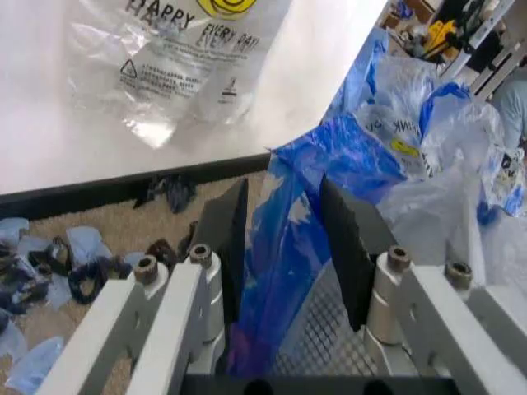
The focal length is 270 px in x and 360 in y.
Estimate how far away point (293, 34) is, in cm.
53.9
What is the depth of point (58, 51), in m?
0.321
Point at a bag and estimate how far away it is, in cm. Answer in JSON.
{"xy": [170, 61], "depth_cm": 33.7}
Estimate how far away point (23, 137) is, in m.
0.359
